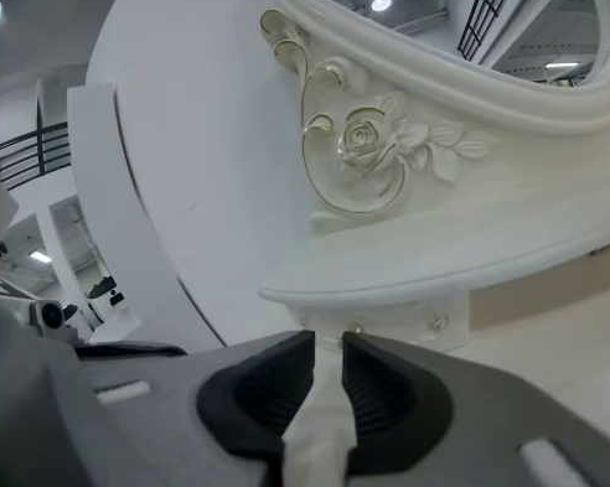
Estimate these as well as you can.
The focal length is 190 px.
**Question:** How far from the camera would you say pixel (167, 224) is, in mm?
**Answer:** 631 millimeters.

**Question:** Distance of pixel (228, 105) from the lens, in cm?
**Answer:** 29.8 centimeters.

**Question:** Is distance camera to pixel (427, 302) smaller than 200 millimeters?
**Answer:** Yes.

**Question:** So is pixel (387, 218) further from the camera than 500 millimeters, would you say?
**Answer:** No.

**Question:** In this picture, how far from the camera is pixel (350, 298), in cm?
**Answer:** 11.4 centimeters.

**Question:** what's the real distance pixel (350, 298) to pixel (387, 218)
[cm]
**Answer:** 13.7 centimeters.

